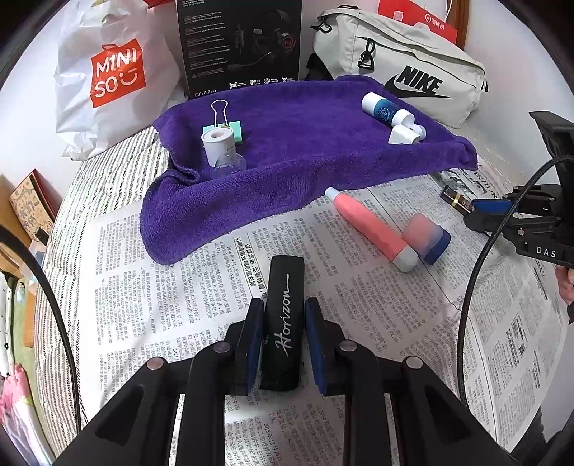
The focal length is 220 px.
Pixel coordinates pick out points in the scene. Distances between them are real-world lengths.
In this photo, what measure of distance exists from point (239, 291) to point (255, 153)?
139mm

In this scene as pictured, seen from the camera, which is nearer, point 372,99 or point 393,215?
point 393,215

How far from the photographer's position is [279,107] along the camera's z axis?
264mm

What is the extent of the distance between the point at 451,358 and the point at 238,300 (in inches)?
5.64

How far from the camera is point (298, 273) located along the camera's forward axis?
0.128 metres

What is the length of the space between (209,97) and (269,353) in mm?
302

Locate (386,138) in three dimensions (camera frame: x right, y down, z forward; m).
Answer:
(0.128, -0.138, 0.228)

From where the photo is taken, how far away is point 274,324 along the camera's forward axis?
0.109 meters

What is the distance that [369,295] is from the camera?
0.129 m

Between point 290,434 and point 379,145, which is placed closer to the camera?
point 290,434

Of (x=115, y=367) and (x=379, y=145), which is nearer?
(x=115, y=367)

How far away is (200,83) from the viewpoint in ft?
0.934

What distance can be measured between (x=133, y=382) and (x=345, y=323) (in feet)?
0.360

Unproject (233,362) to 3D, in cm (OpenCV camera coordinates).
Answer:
(-1.8, 4.1, 7.1)

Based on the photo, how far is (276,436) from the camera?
0.266ft

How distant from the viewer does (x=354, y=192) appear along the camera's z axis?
0.179m

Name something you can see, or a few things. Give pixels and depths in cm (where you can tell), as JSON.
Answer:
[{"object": "grey Nike bag", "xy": [405, 68]}, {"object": "pink pen-like stick", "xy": [370, 224], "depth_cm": 14.8}, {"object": "small clear bottle", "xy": [230, 165]}, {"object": "striped bedspread", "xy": [115, 169], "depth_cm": 21.7}, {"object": "green binder clip", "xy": [230, 125]}, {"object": "blue-white tube", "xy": [384, 109], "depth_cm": 23.1}]

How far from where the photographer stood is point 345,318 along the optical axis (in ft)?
0.397
